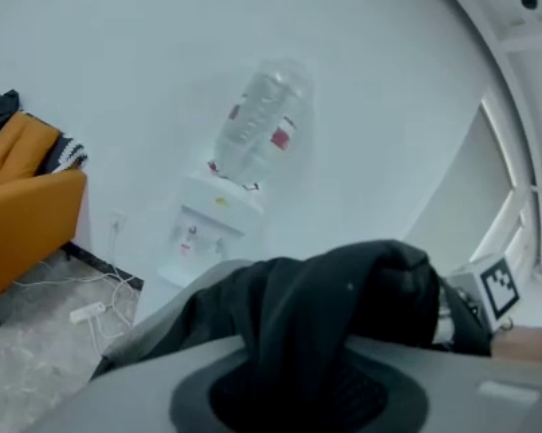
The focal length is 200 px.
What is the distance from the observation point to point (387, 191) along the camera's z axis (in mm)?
1070

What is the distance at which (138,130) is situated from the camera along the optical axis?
2.639 feet

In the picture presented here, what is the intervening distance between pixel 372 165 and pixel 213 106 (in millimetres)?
838

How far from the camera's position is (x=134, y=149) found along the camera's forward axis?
825mm

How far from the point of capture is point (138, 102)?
0.769m

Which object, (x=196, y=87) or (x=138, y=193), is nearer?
(x=196, y=87)

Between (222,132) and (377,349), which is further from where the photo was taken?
(222,132)

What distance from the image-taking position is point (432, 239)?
131.8 cm

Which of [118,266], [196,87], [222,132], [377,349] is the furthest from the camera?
[118,266]

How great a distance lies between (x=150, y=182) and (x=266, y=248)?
2.168 feet

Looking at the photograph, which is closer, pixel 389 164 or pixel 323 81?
pixel 323 81

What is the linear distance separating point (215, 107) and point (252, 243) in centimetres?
67.3

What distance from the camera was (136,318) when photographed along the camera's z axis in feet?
2.520

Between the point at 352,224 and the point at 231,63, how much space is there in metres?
1.017

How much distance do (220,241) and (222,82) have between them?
68.5 cm

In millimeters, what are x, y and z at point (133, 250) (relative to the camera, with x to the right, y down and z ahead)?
(-733, 169, 961)

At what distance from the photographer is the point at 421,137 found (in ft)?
3.253

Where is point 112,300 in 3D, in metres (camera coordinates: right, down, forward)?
(-0.849, 0.432, 0.872)

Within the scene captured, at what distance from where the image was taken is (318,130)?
36.18 inches

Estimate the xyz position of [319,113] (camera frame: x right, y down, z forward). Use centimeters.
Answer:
(22.6, -49.3, 89.5)

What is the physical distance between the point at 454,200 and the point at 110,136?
2.233 metres

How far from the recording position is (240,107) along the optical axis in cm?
66.6

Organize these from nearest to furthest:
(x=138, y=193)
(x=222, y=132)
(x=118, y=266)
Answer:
(x=222, y=132), (x=138, y=193), (x=118, y=266)
